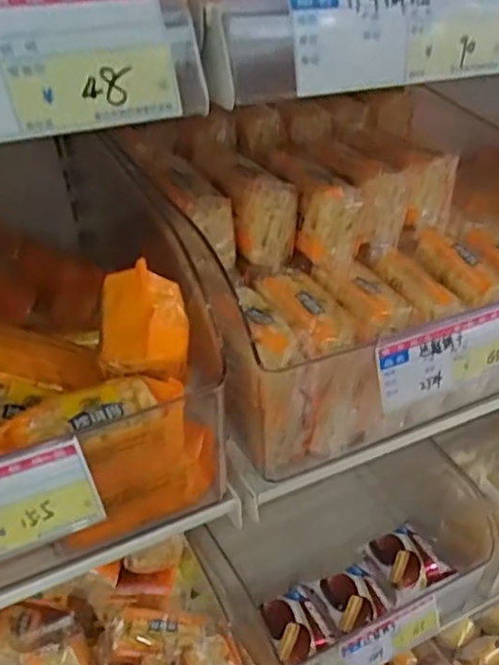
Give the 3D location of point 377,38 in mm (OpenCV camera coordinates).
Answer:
(53, -108, 281)

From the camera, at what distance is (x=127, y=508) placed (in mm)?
368

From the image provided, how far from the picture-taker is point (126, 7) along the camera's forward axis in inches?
9.70

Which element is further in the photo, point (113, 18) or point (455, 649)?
point (455, 649)

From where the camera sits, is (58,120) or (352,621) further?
(352,621)

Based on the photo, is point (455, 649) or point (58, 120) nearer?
point (58, 120)

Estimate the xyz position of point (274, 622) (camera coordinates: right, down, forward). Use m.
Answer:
(0.023, 0.286, 0.604)

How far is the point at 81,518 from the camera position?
12.28 inches

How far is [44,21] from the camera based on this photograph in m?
0.238

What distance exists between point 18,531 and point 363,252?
0.919ft

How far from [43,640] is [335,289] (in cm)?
37.4

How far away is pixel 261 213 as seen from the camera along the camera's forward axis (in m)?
0.416

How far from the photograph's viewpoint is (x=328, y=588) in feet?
2.065

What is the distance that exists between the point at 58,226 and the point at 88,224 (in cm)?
2.2

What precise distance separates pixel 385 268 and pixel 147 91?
0.753ft

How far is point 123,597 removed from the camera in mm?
567

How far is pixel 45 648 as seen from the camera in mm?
522

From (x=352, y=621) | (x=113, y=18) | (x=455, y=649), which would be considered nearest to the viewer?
(x=113, y=18)

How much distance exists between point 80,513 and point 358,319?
0.192 meters

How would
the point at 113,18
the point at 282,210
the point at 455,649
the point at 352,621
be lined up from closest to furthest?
the point at 113,18 < the point at 282,210 < the point at 352,621 < the point at 455,649

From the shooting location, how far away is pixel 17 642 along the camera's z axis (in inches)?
21.27

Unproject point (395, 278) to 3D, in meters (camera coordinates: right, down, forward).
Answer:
(0.097, -0.031, 0.434)
